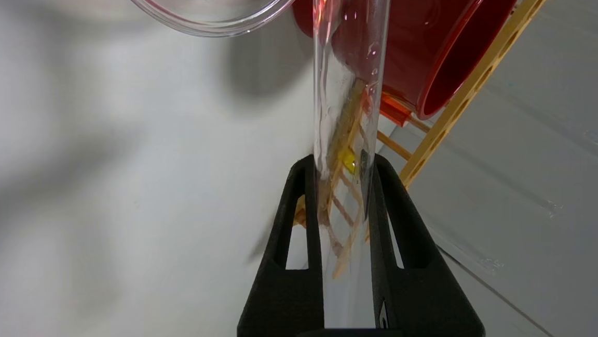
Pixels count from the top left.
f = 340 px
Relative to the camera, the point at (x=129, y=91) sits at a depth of 14.5 cm.
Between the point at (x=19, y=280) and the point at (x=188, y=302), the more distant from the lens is the point at (x=188, y=302).
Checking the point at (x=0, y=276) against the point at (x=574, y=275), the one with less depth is the point at (x=0, y=276).
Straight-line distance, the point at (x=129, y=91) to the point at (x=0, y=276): 9.9 cm.
